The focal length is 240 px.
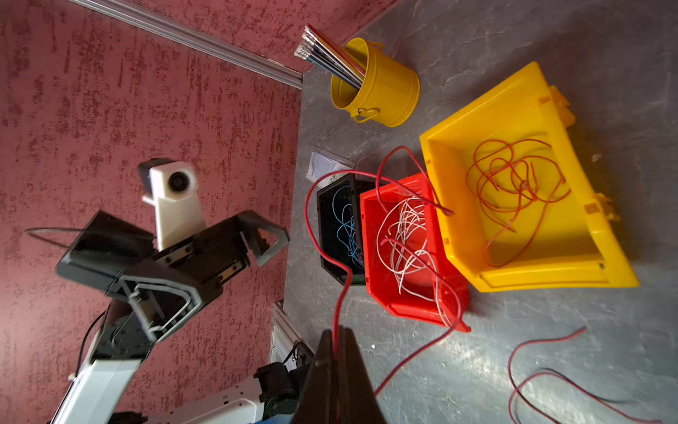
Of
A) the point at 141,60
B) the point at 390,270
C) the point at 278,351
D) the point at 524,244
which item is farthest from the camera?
the point at 278,351

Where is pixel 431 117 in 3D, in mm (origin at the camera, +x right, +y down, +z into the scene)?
(151, -130, 369)

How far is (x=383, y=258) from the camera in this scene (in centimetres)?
37.4

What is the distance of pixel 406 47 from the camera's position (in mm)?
417

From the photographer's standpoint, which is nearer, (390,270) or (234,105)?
(390,270)

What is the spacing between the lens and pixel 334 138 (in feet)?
1.937

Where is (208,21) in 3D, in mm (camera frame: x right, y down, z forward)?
(-311, -427, 585)

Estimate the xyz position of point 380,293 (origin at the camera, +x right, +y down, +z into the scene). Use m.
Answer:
(0.069, 0.121, 0.357)

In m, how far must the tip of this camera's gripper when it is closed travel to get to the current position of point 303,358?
0.628

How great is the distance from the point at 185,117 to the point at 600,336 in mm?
848

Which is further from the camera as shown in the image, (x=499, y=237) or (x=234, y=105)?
(x=234, y=105)

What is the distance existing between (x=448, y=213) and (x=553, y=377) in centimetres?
18.3

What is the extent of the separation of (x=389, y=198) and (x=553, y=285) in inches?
8.27

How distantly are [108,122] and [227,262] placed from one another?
553 millimetres

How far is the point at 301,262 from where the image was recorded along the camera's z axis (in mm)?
695

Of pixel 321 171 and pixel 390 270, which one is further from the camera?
pixel 321 171

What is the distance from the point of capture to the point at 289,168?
0.834 metres

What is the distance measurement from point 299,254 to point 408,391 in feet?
1.384

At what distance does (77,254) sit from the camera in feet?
0.809

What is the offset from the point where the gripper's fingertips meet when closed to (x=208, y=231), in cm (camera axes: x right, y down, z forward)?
(-13.9, -2.6, 16.7)

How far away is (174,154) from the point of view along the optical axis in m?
0.642

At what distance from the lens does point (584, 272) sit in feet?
0.653

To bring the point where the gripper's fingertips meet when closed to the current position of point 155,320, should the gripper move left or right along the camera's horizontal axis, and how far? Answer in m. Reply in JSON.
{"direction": "left", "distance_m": 0.154}

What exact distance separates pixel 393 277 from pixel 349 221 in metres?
0.162

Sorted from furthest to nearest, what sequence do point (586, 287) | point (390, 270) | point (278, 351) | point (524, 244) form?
point (278, 351), point (390, 270), point (524, 244), point (586, 287)

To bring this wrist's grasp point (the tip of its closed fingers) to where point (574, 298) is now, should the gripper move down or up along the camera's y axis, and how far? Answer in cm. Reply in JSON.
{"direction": "down", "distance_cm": 3.3}

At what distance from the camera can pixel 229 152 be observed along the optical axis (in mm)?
717
